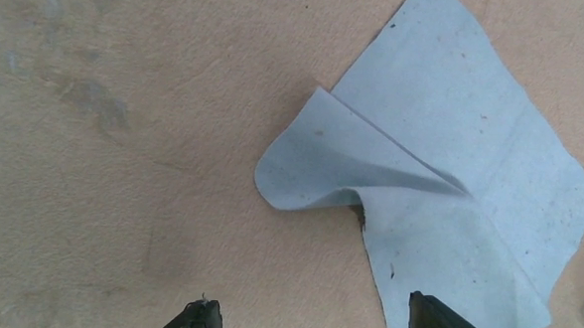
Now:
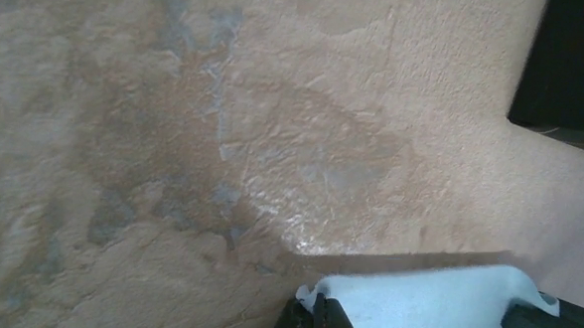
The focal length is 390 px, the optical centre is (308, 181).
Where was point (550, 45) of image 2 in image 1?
out of view
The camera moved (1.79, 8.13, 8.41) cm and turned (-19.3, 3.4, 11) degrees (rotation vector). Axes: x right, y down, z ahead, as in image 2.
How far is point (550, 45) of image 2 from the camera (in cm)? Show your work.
In image 1: out of view, so can't triangulate
Depth by eye: about 10.5 cm
